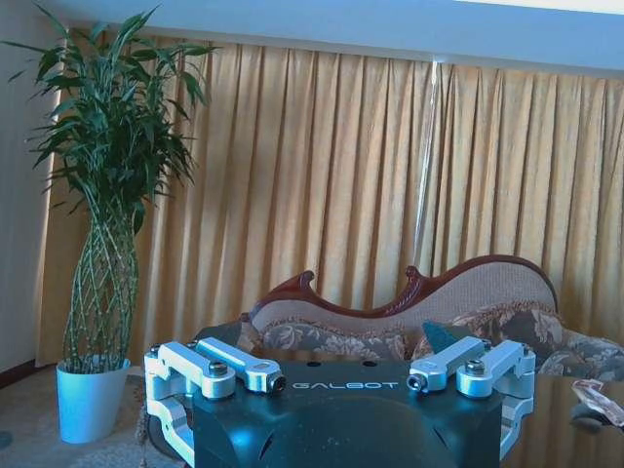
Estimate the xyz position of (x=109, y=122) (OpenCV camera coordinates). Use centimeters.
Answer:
(-96.3, -55.3, 180.5)

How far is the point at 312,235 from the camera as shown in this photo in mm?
2619

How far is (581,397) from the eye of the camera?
71.6 cm

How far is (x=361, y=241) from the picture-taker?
2612 millimetres

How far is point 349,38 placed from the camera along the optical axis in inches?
91.38

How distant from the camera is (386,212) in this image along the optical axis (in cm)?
260.9

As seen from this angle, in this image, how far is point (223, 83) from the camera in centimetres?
262.0

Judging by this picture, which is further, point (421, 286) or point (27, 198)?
point (27, 198)

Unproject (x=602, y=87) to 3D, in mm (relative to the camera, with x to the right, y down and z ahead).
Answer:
(2014, -1060, 2658)

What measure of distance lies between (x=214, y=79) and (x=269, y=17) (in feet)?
2.170

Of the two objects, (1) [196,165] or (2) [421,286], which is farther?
(1) [196,165]

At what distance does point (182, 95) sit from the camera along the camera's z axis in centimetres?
261.2

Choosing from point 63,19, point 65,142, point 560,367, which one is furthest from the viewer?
point 63,19

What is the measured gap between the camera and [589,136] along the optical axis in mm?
2656

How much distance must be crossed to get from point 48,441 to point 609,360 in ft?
8.098

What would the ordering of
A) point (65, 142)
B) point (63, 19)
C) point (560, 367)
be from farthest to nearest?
point (63, 19) > point (65, 142) > point (560, 367)

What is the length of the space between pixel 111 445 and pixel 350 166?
207.3 cm

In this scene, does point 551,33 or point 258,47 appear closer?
point 551,33

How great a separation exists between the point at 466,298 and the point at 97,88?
2.097m

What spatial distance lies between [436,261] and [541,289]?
2.351 ft

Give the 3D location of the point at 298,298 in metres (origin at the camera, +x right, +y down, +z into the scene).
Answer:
(-0.078, 0.319, 2.055)

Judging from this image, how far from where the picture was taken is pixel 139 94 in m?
2.090

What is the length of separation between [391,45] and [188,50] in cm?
120.8
